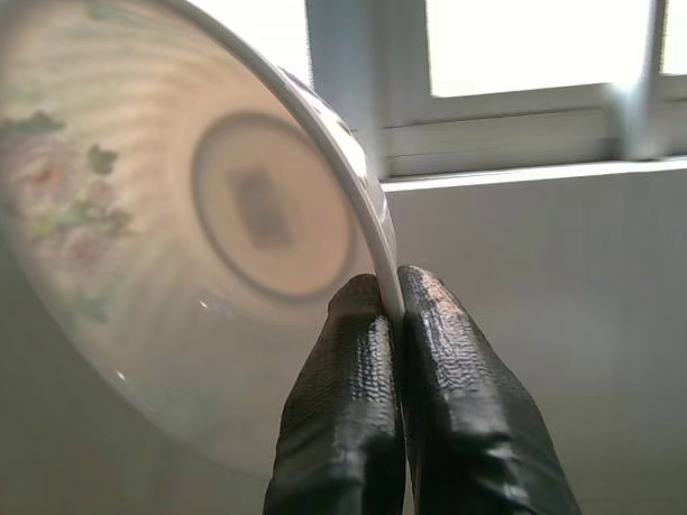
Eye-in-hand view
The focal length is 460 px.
**Which is farther away in this picture, the spot at (94,351) or the spot at (438,108)?**
the spot at (438,108)

**From this vantage point, how far off is the spot at (152,402)? Roughly is fine. Write numbers in words.**
six inches

**Distance of the spot at (106,238) from the lens? Roughly is fine. Write numbers in words.**
six inches

**Give the depth of the spot at (604,267) relative to the camera. Roughly is fine. Write numbers in words.**
eleven inches

**In this picture, how far from the camera is the spot at (228,316)? Roughly is fine. Write numbers in words.**
seven inches

**Tell me the distance from the viewpoint to the spot at (48,296). Roughly is fine. Write numbers in words.**
six inches

